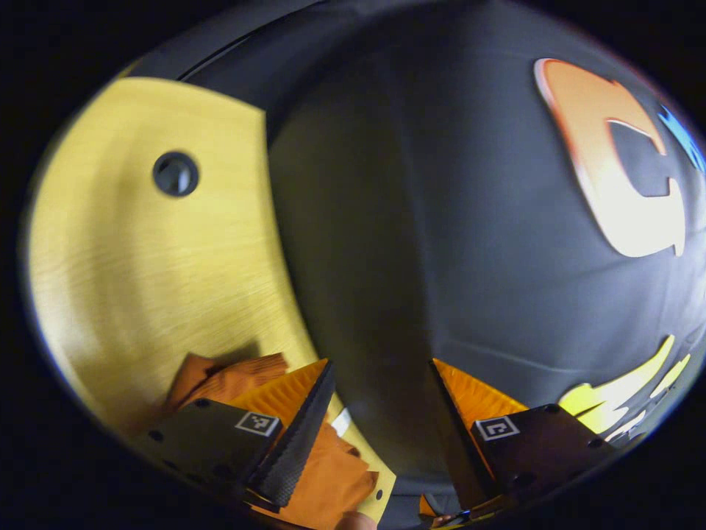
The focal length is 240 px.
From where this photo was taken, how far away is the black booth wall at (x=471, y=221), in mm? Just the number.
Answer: 168
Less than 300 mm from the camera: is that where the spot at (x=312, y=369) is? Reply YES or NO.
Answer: YES
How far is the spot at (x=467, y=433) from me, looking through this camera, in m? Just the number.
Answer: 0.058
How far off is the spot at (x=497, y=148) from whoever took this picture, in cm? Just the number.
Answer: 14.1
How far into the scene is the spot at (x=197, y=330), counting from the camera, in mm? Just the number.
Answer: 210
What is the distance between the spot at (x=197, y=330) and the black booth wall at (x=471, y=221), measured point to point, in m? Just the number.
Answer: 0.296
